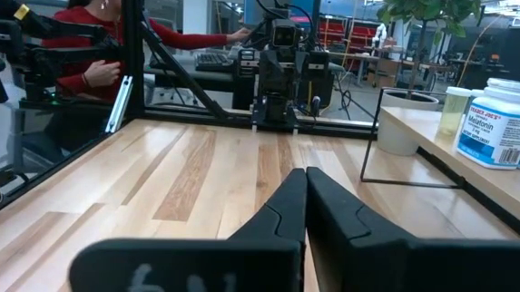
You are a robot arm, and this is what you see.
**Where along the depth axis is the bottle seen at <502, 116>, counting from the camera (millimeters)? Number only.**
284

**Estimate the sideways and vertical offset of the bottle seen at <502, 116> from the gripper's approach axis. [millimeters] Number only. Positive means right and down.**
(+208, +31)

